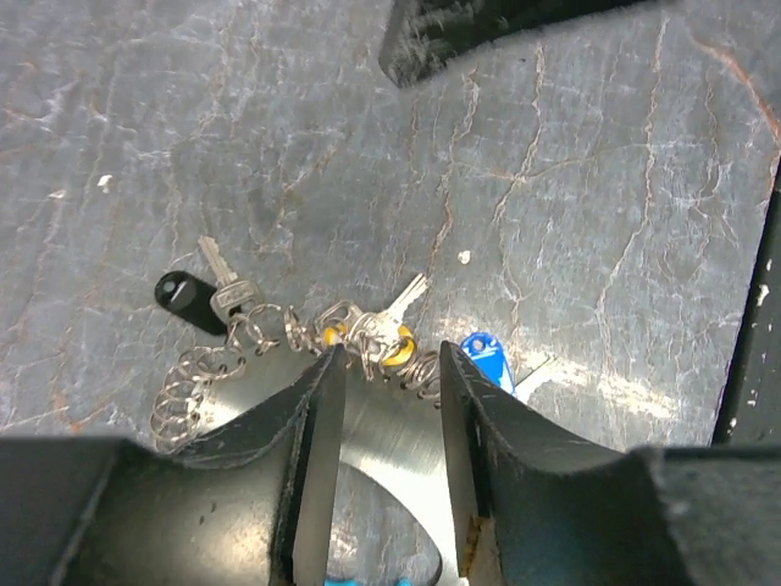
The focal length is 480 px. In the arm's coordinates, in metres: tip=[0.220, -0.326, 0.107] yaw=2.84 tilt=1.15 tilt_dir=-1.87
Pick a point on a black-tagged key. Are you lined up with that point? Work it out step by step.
Black-tagged key: pixel (183, 293)
Spot straight below the gripper: (395, 381)
Gap right in the picture ~ -0.109 m
Gap up in the picture ~ 0.045 m
Picture right, in the arm's axes = (cos(yaw), sin(yaw)) = (cos(2.84), sin(2.84)) = (-0.955, 0.297)
Picture up, in the arm's axes = (-sin(yaw), cos(yaw)) = (-0.297, -0.955)
Move = gap right * picture right + gap up * picture up = -0.109 * (-0.955, 0.297) + 0.045 * (-0.297, -0.955) = (0.091, -0.075) m
New position = tip + move = (0.220, -0.326) + (0.091, -0.075) = (0.311, -0.401) m
Distance to move = sqrt(0.091**2 + (-0.075)**2) = 0.118 m
Lined up (within 0.02 m)? 0.118 >= 0.02, so no
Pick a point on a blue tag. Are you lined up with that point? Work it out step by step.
Blue tag: pixel (481, 347)
Spot straight below the gripper: (395, 381)
Gap right in the picture ~ 0.044 m
Gap up in the picture ~ 0.016 m
Picture right, in the arm's axes = (cos(yaw), sin(yaw)) = (cos(2.84), sin(2.84)) = (-0.955, 0.297)
Picture up, in the arm's axes = (-sin(yaw), cos(yaw)) = (-0.297, -0.955)
Move = gap right * picture right + gap up * picture up = 0.044 * (-0.955, 0.297) + 0.016 * (-0.297, -0.955) = (-0.047, -0.002) m
New position = tip + move = (0.220, -0.326) + (-0.047, -0.002) = (0.173, -0.328) m
Distance to move = sqrt((-0.047)**2 + (-0.002)**2) = 0.047 m
Lined up (within 0.02 m)? 0.047 >= 0.02, so no
